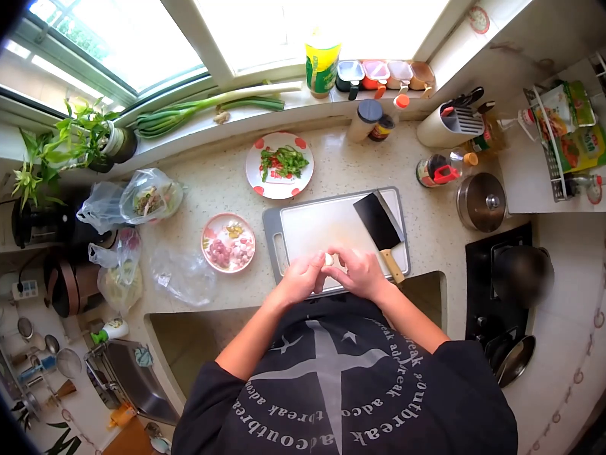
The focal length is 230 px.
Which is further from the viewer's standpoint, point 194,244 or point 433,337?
point 194,244

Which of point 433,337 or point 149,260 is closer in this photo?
point 433,337

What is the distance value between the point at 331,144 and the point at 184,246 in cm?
59.4

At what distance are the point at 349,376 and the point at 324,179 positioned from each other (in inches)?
22.26

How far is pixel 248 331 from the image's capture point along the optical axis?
1.306ft

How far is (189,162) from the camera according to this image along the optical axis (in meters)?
0.70

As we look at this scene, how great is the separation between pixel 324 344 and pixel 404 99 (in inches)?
21.54

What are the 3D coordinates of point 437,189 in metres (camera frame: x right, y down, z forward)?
(0.458, -0.130, 0.700)

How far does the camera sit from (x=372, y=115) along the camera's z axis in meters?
0.51

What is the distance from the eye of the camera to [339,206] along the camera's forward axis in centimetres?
69.7

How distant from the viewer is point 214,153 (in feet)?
2.29

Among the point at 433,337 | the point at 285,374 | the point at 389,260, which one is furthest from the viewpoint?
the point at 389,260

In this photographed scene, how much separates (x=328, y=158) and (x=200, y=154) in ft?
1.37

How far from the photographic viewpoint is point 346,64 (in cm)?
49.4

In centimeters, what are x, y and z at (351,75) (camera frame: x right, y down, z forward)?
(12.0, -39.3, 50.5)

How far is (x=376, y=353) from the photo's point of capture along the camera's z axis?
31.3 centimetres

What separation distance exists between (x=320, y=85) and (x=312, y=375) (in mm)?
563

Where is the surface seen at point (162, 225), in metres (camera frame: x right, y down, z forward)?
(-0.504, -0.005, 0.732)

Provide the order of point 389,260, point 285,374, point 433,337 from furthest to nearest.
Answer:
point 389,260 > point 433,337 > point 285,374

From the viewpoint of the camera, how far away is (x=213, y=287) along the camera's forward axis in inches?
28.15

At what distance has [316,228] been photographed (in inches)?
27.61

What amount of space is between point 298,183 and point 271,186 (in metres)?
0.08
